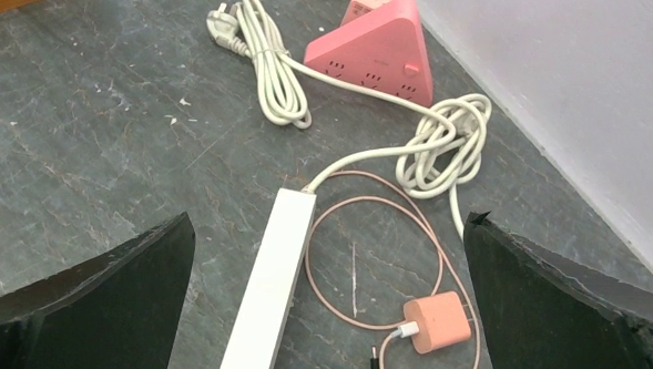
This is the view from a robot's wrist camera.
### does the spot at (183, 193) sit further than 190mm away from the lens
Yes.

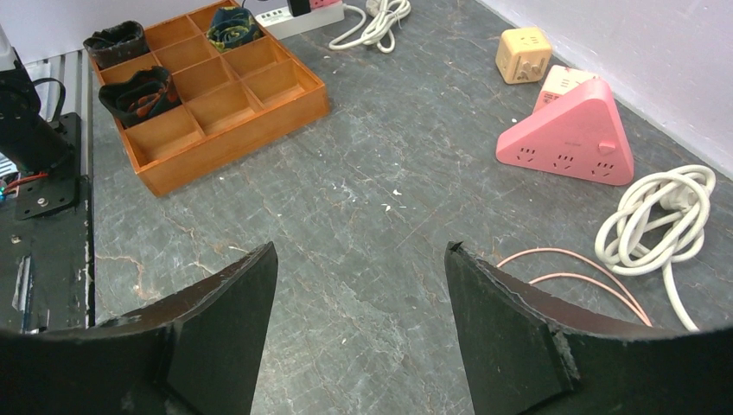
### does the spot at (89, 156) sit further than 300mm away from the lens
Yes.

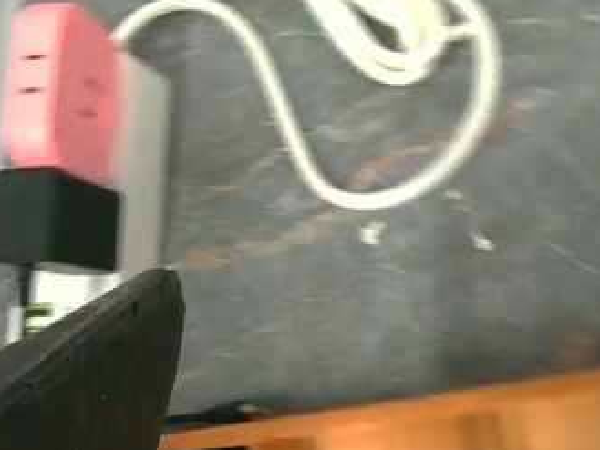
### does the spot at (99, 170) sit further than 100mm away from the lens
Yes.

